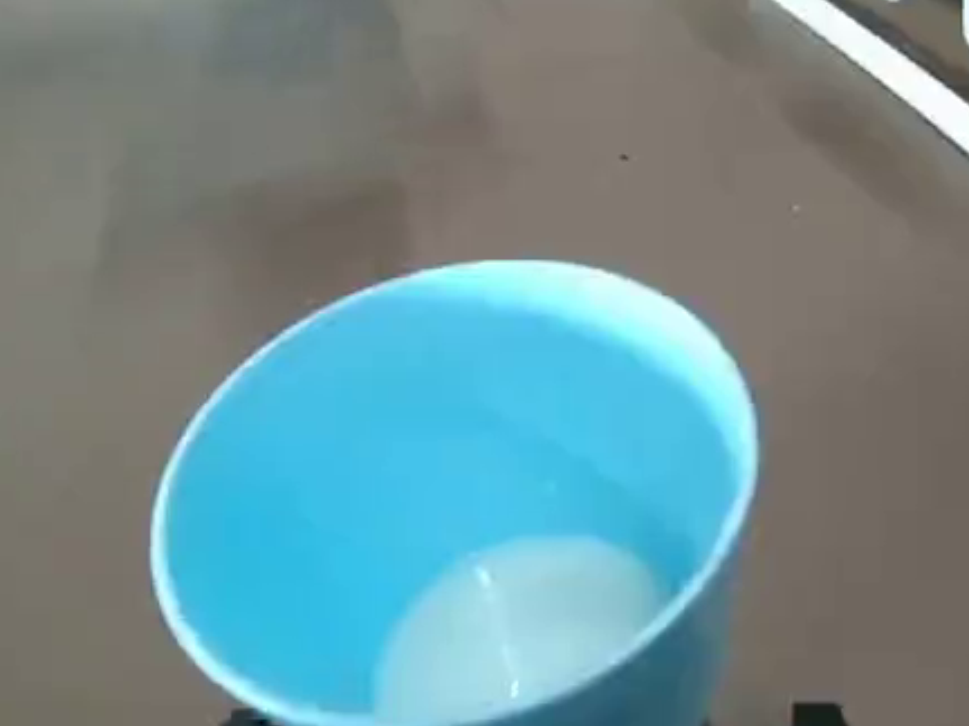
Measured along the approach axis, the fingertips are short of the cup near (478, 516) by 12 mm.
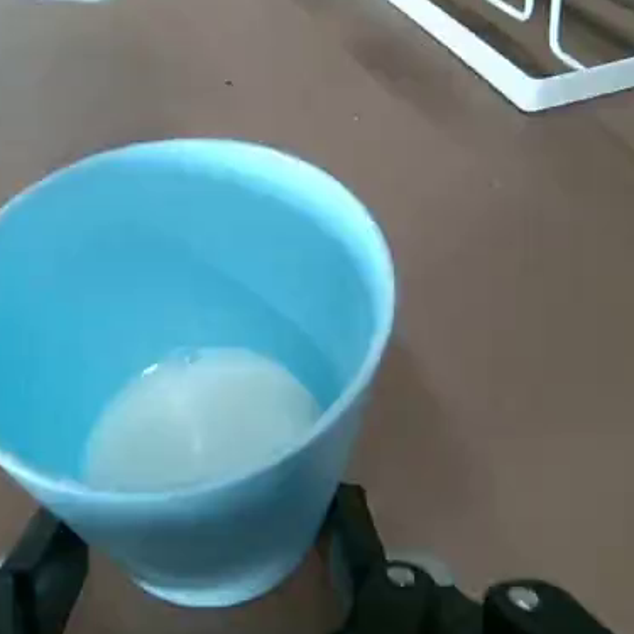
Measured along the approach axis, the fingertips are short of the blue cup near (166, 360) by 18 mm.
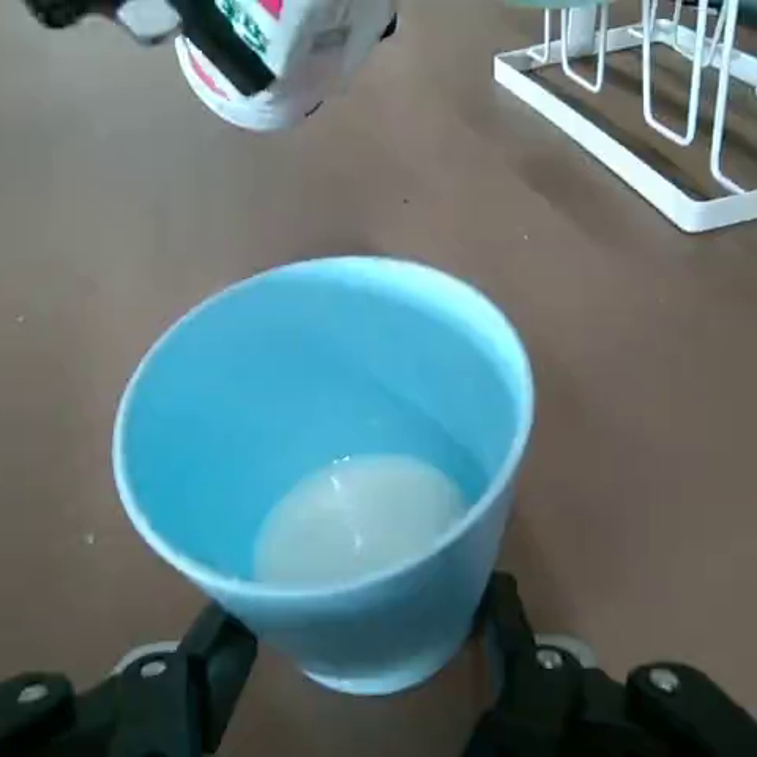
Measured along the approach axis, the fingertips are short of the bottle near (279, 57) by 32 mm.
